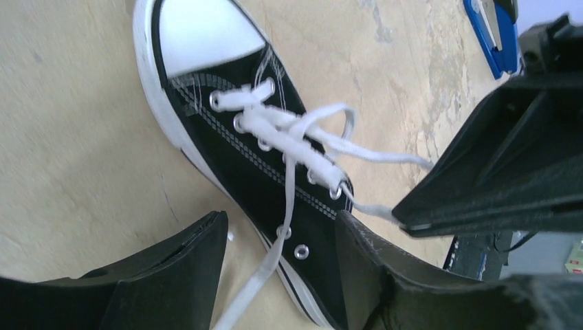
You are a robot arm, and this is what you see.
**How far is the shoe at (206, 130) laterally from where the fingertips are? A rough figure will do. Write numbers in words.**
left by four centimetres

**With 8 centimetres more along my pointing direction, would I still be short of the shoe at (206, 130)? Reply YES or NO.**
NO

